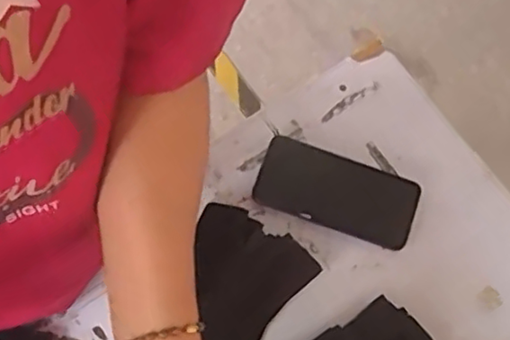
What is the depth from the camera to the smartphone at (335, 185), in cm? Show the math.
Edges: (260, 166), (414, 219)
Real size across the view ≈ 17.0 cm
Size in the image = √((414 - 260)² + (219 - 166)²) = 163 px
Focal length ≈ 630 px
Distance = focal length × real size / size in the image = 630 × 17.0 / 163 = 65.7 cm
